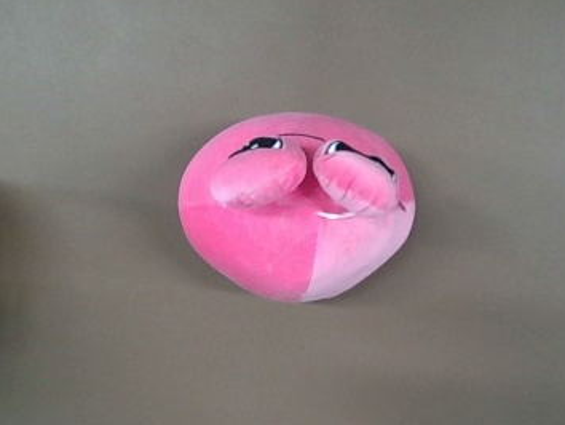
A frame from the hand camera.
Seen from the camera, the surface at column 257, row 243 lies at a depth of 436 mm.
From the lens, the surface at column 79, row 349 is about 585 mm away.
The image puts the surface at column 31, row 8 at a depth of 553 mm.
Along the camera's viewing axis, the surface at column 289, row 136 is 419 mm out.
